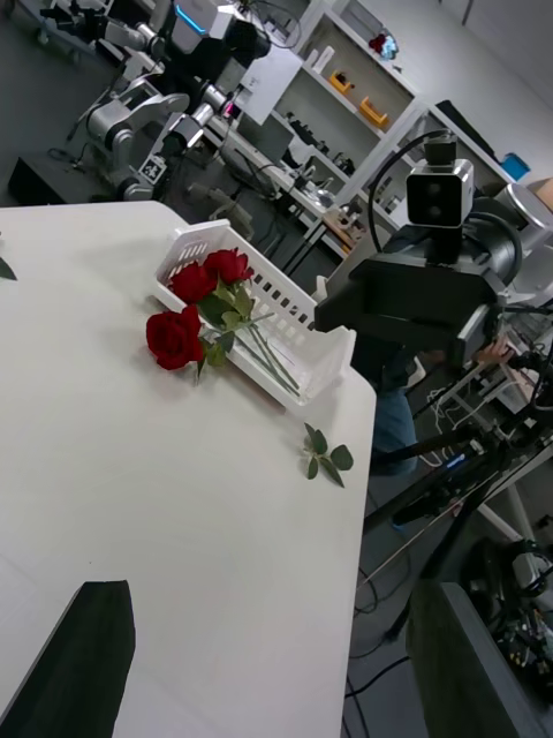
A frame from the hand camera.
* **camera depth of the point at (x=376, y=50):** 194.7 inches
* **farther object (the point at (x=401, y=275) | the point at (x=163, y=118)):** The point at (x=163, y=118)
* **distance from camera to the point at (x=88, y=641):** 3.4 inches
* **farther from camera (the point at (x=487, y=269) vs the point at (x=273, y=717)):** The point at (x=273, y=717)
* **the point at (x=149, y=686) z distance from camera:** 13.7 inches
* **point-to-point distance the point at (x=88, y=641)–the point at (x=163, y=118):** 91.0 inches
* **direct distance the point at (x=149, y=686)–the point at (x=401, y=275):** 14.7 inches
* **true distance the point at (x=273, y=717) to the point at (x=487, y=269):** 16.4 inches
